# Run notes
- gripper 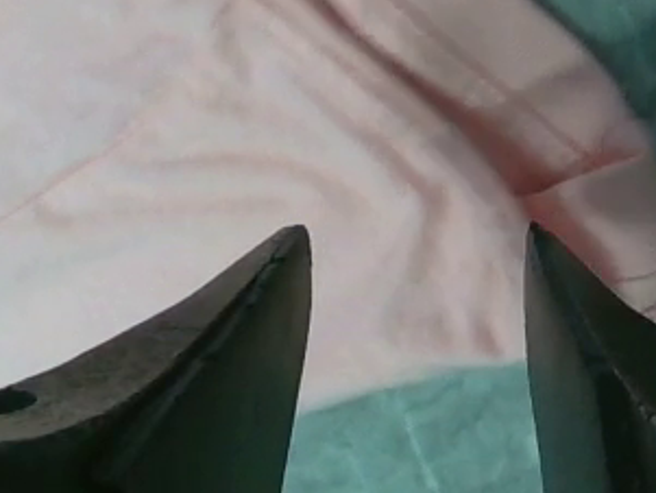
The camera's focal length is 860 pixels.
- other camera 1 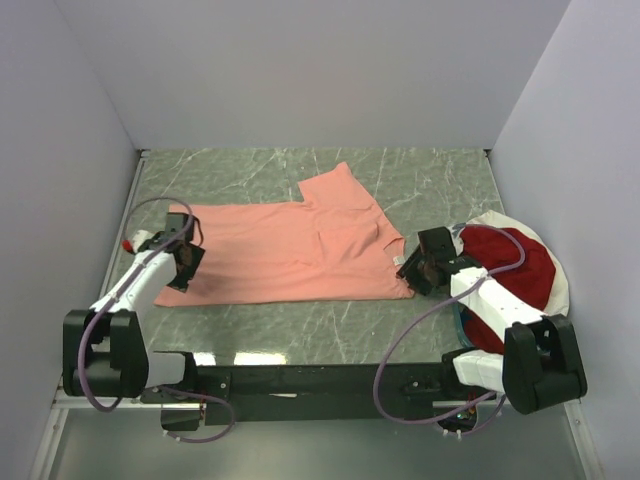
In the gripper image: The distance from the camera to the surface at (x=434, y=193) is 6.9 in.
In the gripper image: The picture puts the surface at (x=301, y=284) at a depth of 5.7 in.
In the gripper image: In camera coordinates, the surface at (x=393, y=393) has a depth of 8.7 in.
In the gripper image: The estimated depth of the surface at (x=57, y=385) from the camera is 3.5 in.
